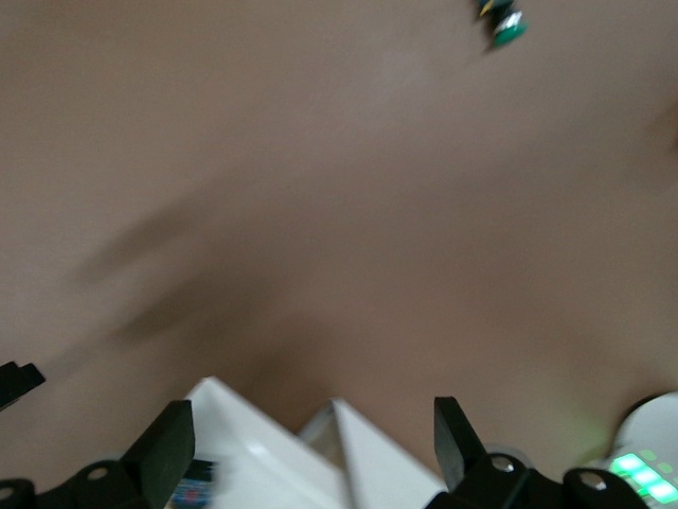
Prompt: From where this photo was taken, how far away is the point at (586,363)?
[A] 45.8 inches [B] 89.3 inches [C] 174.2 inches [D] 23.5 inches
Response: [D]

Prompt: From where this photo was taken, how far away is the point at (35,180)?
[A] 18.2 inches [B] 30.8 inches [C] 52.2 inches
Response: [A]

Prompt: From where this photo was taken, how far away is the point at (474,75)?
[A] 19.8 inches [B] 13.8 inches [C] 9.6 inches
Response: [A]

